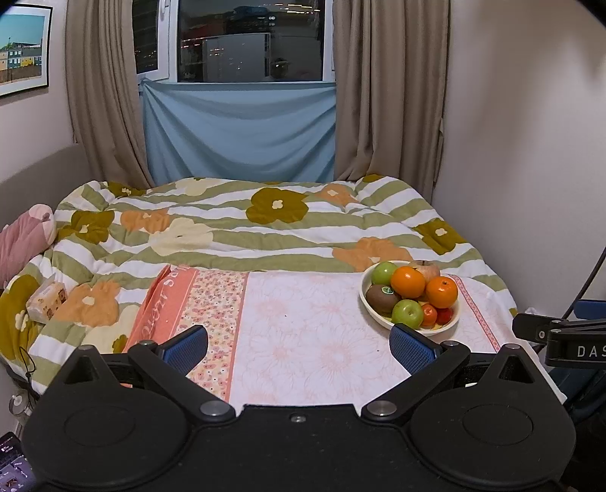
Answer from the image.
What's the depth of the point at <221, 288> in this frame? 530 millimetres
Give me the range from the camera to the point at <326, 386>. 367 millimetres
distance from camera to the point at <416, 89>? 1230 millimetres
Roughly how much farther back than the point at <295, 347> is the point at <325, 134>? 1129 millimetres
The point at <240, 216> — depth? 1134 millimetres
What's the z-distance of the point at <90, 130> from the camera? 1175 millimetres
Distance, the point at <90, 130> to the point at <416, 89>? 1862 millimetres
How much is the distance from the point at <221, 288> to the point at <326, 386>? 277 millimetres
